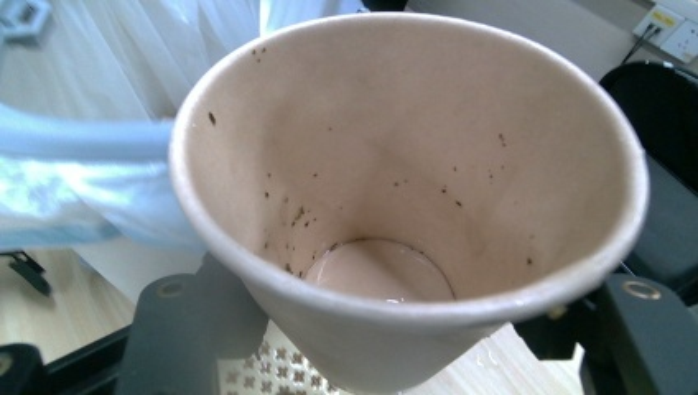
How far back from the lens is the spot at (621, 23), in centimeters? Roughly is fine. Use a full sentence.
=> The z-distance from the camera to the spot at (621, 23) is 112 cm.
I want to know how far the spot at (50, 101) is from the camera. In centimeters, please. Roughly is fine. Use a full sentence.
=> The distance from the camera to the spot at (50, 101) is 24 cm.
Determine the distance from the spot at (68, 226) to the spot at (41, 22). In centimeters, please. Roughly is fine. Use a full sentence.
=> Going straight from the spot at (68, 226) to the spot at (41, 22) covers 11 cm.
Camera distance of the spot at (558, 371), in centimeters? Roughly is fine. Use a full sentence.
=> The spot at (558, 371) appears at a camera distance of 35 cm.
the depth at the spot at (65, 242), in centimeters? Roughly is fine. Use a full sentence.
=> The z-distance from the camera to the spot at (65, 242) is 17 cm.
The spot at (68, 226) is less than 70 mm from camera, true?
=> No
